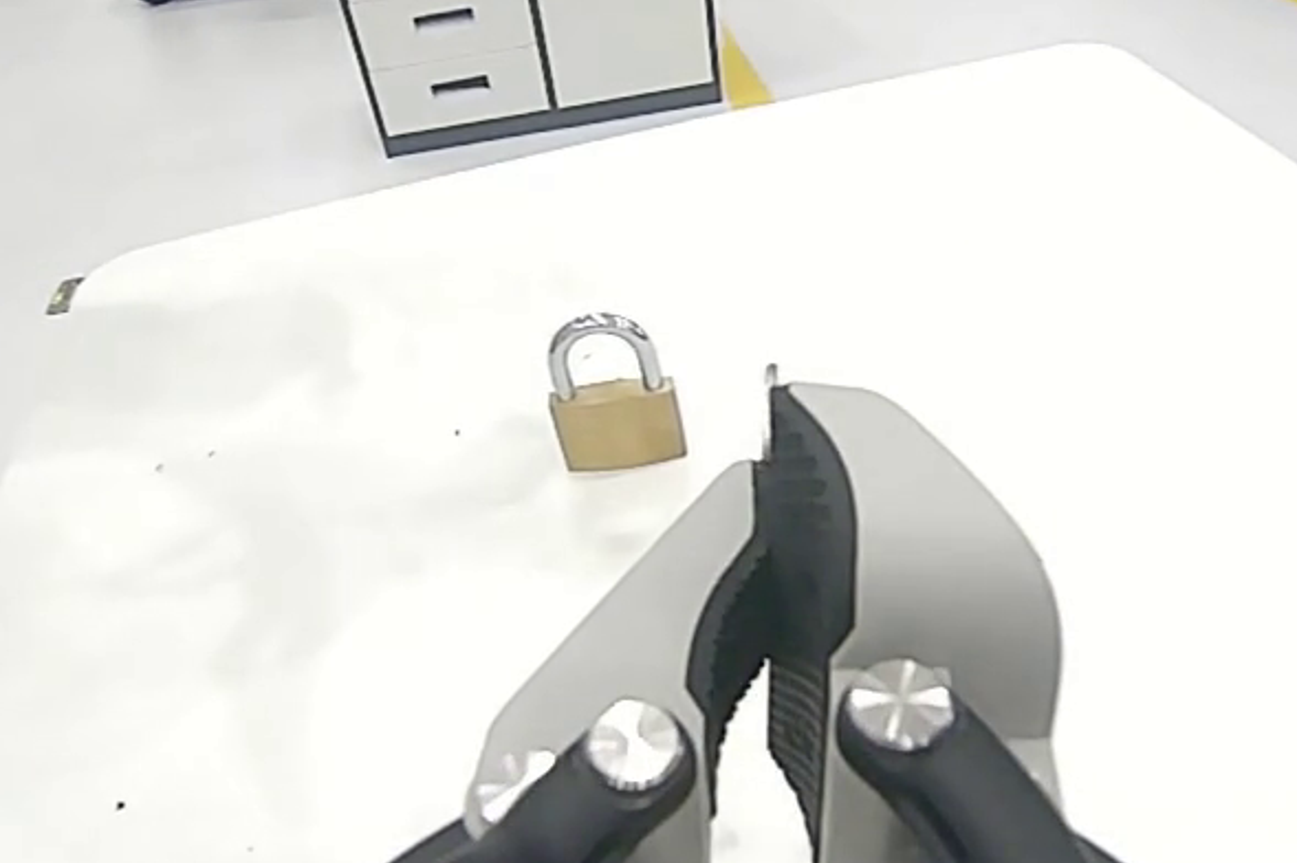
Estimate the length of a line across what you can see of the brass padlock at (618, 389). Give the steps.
Physical span ~ 4.0 cm
Edge pixels: (551, 406), (662, 379)
Span in the image = sqrt((662 - 551)**2 + (406 - 379)**2) = 114 px
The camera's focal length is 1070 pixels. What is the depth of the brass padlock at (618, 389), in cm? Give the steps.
Distance from the camera = focal length * physical span / span in the image = 1070 * 4.0 / 114 = 37.5 cm
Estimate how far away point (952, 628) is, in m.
0.096
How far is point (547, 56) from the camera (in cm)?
218.5
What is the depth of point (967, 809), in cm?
8.2
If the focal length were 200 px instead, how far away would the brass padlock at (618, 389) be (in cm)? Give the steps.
Distance from the camera = focal length * physical span / span in the image = 200 * 4.0 / 114 = 7.0 cm
